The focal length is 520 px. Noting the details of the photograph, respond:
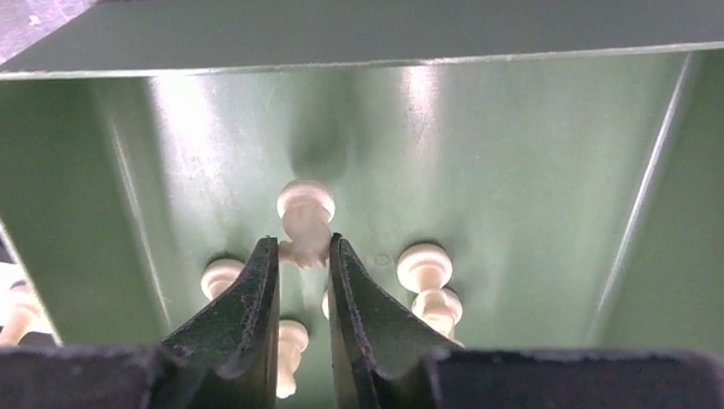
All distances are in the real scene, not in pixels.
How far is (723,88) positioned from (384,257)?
0.112 m

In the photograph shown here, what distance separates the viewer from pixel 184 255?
0.187 metres

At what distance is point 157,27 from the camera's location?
11.0 centimetres

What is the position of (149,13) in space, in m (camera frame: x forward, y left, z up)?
(0.121, 0.052, 0.047)

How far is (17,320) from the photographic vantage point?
16.4 centimetres

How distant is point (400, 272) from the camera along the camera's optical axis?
0.630 ft

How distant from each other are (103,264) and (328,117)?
0.082 metres

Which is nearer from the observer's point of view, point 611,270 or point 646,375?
point 646,375

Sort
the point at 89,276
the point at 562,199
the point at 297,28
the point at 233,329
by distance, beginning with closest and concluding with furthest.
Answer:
the point at 233,329 → the point at 297,28 → the point at 89,276 → the point at 562,199

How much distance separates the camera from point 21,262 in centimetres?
11.0

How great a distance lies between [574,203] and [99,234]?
0.510 ft

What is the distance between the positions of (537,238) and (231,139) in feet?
0.372

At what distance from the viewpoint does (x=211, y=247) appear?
0.609ft

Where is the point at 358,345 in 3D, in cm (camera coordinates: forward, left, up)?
(7.6, 0.1, -2.0)

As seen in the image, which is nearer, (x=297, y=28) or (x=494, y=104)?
(x=297, y=28)

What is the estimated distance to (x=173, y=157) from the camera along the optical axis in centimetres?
16.3

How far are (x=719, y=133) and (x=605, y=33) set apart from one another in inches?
2.96

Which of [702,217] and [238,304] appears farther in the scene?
[702,217]

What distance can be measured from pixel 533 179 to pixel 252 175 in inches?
3.67

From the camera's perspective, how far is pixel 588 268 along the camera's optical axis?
20.3cm

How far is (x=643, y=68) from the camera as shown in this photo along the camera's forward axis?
0.519 feet

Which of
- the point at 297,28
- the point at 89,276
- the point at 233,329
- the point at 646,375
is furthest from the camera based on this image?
the point at 89,276

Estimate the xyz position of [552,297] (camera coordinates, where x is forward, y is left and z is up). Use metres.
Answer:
(0.211, -0.073, -0.036)
